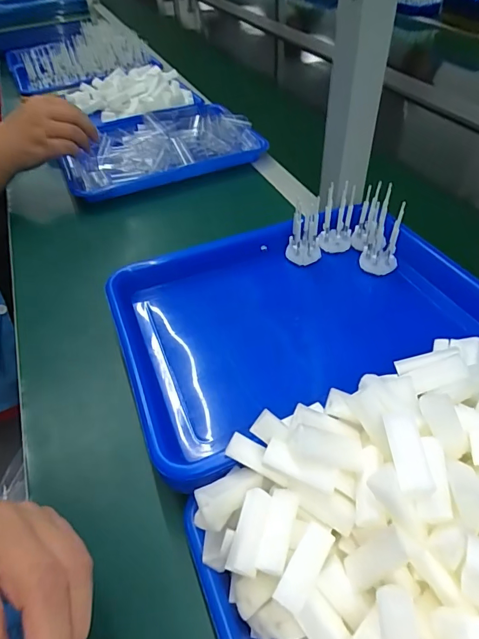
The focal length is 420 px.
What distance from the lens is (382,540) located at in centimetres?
23.4

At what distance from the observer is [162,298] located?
0.469 m

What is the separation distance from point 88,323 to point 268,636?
370 millimetres

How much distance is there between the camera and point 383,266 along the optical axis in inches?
17.86

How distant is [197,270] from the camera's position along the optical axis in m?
0.470

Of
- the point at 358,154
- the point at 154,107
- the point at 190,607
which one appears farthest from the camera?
the point at 154,107

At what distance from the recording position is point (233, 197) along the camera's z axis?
70.3 cm

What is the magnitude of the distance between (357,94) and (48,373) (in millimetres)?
437

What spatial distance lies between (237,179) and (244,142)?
0.115 metres

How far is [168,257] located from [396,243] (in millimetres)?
245

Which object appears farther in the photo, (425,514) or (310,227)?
(310,227)

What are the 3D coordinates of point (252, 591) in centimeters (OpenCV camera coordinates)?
(0.7, 15.6, 24.1)

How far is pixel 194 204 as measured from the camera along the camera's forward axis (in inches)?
26.82

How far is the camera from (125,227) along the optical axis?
0.644m

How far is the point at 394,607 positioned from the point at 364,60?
44.5cm

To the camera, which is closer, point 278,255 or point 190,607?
point 190,607

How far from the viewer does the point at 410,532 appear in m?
0.223

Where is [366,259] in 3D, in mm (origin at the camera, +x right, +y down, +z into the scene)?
(139, -66, 460)

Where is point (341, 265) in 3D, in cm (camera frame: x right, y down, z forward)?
(11.5, -6.1, 47.4)

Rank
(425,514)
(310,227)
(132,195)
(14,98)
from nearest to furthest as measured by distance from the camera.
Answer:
1. (425,514)
2. (310,227)
3. (132,195)
4. (14,98)

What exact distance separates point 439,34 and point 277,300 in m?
1.735

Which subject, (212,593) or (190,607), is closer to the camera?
(212,593)

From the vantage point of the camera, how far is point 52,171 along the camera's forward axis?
73.8cm
